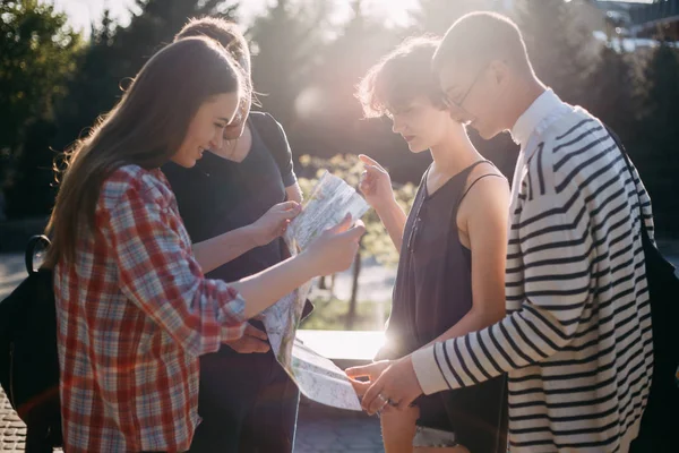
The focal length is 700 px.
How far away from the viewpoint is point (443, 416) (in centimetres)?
216

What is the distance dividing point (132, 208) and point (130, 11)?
25.8m

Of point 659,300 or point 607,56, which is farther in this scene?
point 607,56

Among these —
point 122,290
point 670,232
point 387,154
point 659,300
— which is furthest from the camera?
point 387,154

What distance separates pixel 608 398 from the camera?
1647 mm

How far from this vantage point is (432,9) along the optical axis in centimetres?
2473

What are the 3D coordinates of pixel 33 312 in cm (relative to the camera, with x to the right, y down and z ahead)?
(-74, 21, 170)

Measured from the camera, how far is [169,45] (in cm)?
170

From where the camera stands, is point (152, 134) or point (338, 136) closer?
point (152, 134)

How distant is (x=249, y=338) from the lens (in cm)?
221

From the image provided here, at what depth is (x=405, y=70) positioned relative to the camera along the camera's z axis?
220cm

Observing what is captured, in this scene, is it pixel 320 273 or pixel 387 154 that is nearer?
pixel 320 273

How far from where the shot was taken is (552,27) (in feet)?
63.8

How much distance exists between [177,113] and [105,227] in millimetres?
328

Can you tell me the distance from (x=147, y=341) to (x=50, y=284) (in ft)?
0.99

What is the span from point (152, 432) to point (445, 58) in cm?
123

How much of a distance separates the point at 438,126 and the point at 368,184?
1.58 ft

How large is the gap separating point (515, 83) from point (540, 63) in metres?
18.4

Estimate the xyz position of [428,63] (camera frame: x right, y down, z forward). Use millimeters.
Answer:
(278, -508, 2191)

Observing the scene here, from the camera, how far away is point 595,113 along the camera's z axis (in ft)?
63.3

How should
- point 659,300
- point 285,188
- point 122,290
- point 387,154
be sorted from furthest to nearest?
point 387,154
point 285,188
point 659,300
point 122,290

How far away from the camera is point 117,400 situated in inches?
62.7

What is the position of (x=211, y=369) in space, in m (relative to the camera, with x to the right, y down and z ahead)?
(-0.41, 0.46, 2.24)
